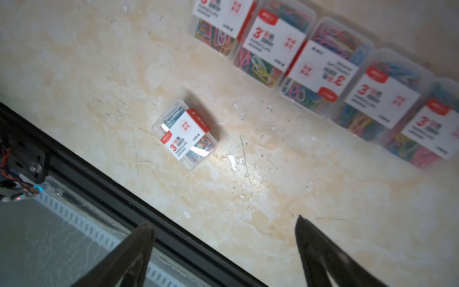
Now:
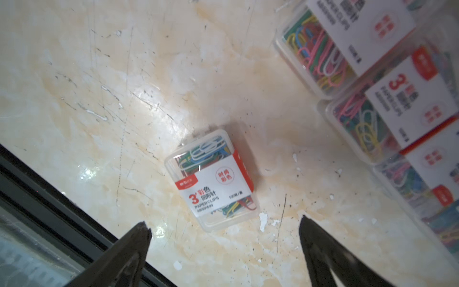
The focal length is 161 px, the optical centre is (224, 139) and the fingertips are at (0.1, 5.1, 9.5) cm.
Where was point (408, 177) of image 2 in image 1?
[306, 91]
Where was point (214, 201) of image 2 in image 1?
[185, 145]
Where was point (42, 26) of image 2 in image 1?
[82, 75]
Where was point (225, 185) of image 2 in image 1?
[188, 132]
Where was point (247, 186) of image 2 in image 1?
[200, 129]
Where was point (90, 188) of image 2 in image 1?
[122, 167]
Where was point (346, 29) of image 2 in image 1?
[217, 16]
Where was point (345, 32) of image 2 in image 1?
[217, 18]
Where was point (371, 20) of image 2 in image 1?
[228, 6]
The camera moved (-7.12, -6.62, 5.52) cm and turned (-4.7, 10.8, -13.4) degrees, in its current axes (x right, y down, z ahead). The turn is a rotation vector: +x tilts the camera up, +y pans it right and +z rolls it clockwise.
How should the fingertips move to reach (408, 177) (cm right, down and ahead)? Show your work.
Same point in image 1: (306, 91)
Lens distortion: small
Without the rotation = (306, 91) rotated by (4.7, -10.8, 13.4) degrees = (282, 97)
Shift in x = 282 - 408 = -126 px
Pixels from centre = 282 - 224 = 58 px
Depth = (focal length * move right - pixels from centre * move ahead) / shift = (161 * (-7.12) - 58 * 5.52) / (-126) = (-1146.32 - 320.16) / (-126) = -1466.48 / (-126) = 11.6 cm
Right of the camera ~ 13.3 cm
Down from the camera ~ 2.6 cm
Offset = (right, down, depth) - fingertips = (13.3, 2.6, 11.6) - (0.1, 5.1, 9.5) = (13.2, -2.5, 2.1) cm
Would closing now pinch that exact spot? no
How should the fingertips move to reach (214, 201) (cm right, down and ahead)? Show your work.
Same point in image 1: (185, 145)
Lens distortion: small
Without the rotation = (185, 145) rotated by (4.7, -10.8, 13.4) degrees = (152, 118)
Shift in y = 118 - 201 = -83 px
Pixels from centre = 118 - 139 = -21 px
Depth = (focal length * move down - pixels from centre * move ahead) / shift = (161 * (-6.62) - (-21) * 5.52) / (-83) = (-1065.82 - (-115.92)) / (-83) = -949.9 / (-83) = 11.4 cm
Right of the camera ~ -0.7 cm
Down from the camera ~ 4.2 cm
Offset = (right, down, depth) - fingertips = (-0.7, 4.2, 11.4) - (0.1, 5.1, 9.5) = (-0.8, -0.9, 1.9) cm
Would closing now pinch that exact spot? no
